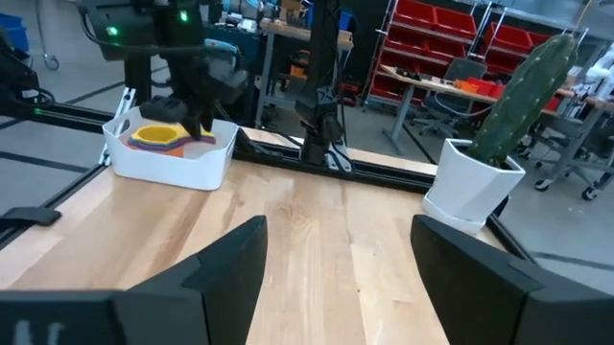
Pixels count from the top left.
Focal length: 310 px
Query: Would the white basket @ (x=195, y=172) get closer to the centre if the camera's view shifted right?
Result: No
Query: Which way should I slide the crop box to centre the white basket @ (x=195, y=172), left or right?
Result: Left
